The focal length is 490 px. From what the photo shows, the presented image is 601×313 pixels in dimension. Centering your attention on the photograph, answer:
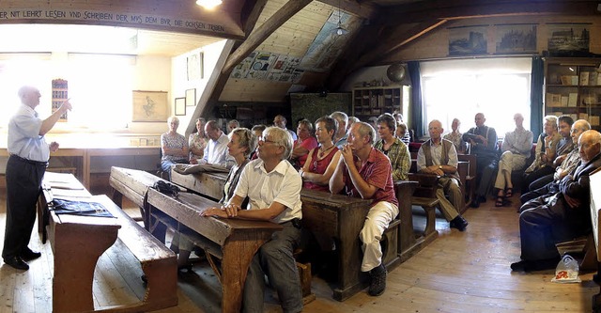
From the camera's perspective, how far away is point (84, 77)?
8492 mm

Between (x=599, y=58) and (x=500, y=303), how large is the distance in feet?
22.8

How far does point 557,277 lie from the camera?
368 cm

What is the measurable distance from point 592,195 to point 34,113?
4274 mm

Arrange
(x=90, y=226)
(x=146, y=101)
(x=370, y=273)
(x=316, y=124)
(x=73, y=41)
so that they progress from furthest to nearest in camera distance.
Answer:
1. (x=146, y=101)
2. (x=73, y=41)
3. (x=316, y=124)
4. (x=370, y=273)
5. (x=90, y=226)

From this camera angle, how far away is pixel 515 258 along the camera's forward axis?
4270mm

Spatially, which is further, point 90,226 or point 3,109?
point 3,109

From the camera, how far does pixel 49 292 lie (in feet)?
11.2

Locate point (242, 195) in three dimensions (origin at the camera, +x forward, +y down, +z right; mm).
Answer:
(3260, 258, -386)

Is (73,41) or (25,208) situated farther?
(73,41)

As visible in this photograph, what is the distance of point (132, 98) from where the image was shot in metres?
8.84

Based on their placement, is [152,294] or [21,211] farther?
[21,211]

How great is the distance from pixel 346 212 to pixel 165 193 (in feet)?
4.78

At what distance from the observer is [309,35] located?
28.8 feet

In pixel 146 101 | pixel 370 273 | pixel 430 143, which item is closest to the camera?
pixel 370 273

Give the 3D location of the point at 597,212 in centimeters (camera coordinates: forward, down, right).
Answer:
(278, 32, 169)

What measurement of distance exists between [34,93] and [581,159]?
4.55 m

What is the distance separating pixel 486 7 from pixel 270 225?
22.9ft

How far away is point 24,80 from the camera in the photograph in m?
8.06

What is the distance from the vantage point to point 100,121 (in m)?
8.67

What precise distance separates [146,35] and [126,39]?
657mm

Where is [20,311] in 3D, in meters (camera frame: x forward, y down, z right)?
(3.08, 0.98, -1.77)

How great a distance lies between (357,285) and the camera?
11.4 ft
